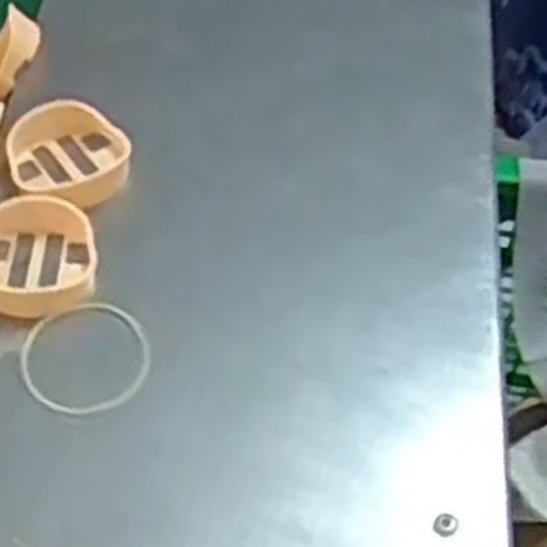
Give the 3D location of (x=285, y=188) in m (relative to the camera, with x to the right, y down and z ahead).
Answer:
(0.005, -0.041, 0.558)

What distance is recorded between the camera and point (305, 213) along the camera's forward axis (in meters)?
0.55

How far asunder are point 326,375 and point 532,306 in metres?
0.49

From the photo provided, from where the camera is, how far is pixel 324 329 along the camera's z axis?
493mm

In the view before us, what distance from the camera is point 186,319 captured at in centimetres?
48.6

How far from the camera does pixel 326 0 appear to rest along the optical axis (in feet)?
2.11

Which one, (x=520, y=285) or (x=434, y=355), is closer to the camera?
(x=434, y=355)

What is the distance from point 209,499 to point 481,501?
101mm

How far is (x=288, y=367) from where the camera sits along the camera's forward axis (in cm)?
47.7

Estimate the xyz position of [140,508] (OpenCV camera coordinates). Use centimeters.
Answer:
(-5.0, 8.9, 41.9)

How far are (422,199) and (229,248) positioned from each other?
0.312 feet

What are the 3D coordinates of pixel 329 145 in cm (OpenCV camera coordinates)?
(2.6, -6.2, 57.6)

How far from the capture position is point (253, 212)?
1.782ft

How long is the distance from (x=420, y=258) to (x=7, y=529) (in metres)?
0.22

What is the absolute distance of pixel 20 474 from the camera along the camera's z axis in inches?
16.67

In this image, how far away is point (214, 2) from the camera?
62.8 centimetres

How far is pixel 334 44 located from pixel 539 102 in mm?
566

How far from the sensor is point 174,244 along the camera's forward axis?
0.52 meters

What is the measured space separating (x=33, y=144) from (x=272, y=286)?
14.0 centimetres
